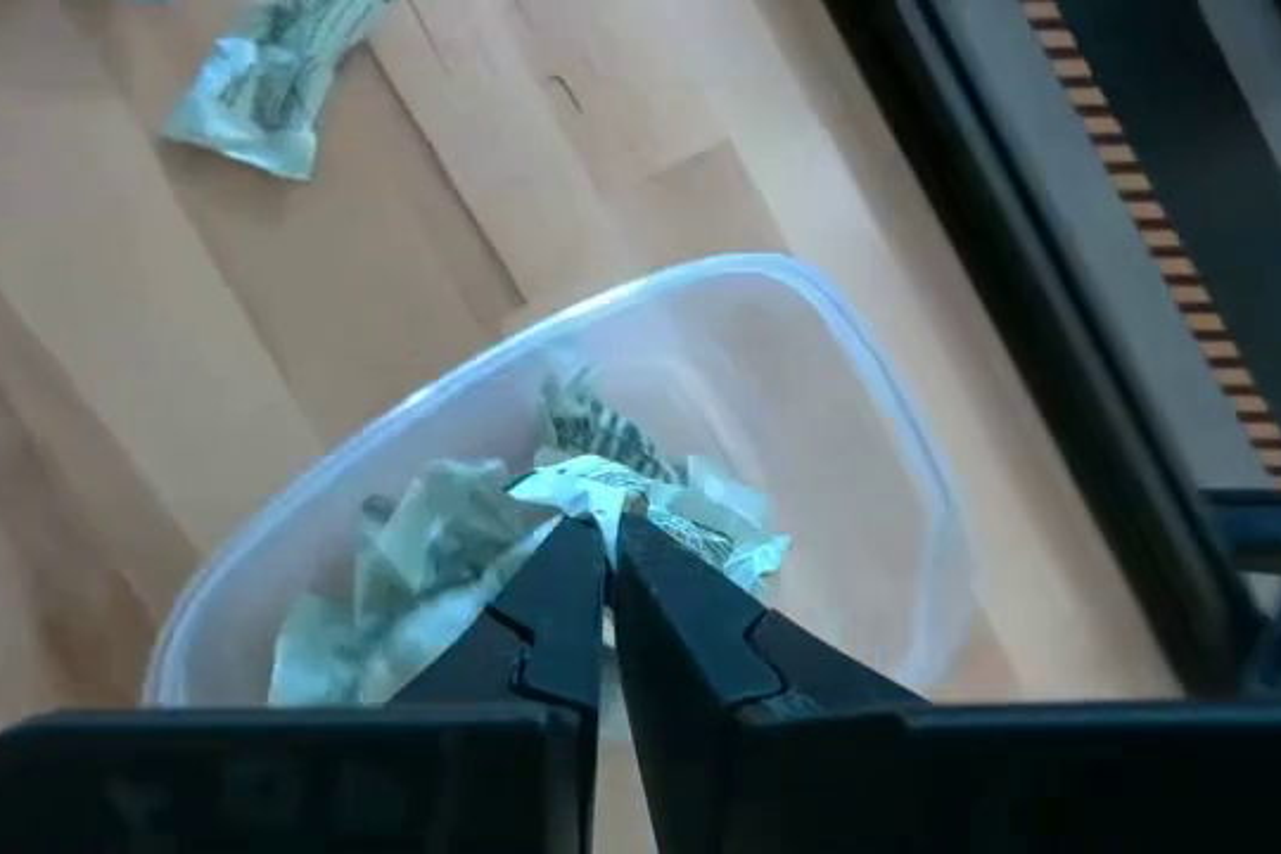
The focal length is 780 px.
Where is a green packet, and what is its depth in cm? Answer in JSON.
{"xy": [255, 98], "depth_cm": 16.1}
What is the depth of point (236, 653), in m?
0.15
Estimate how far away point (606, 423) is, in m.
0.17
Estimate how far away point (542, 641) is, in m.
0.07
